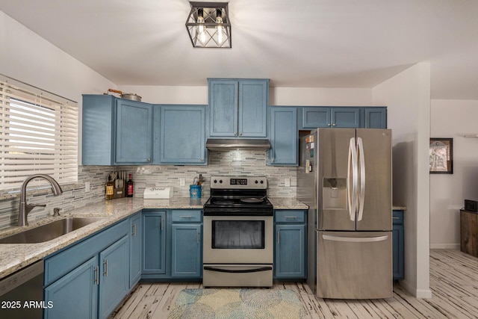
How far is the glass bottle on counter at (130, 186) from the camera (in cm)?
318.3
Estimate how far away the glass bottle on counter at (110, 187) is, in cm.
296.3
